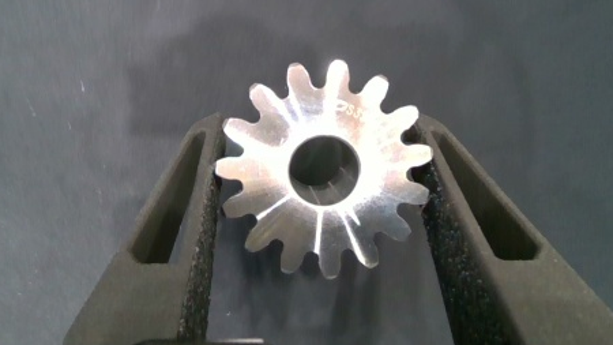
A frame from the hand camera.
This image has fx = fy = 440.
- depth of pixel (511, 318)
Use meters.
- About 0.071 meters
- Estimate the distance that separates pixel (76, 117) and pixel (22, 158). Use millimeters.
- About 22 millimeters
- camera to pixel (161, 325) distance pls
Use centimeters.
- About 6.6 centimeters
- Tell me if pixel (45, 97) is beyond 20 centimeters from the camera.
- No
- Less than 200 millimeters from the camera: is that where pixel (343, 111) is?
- Yes
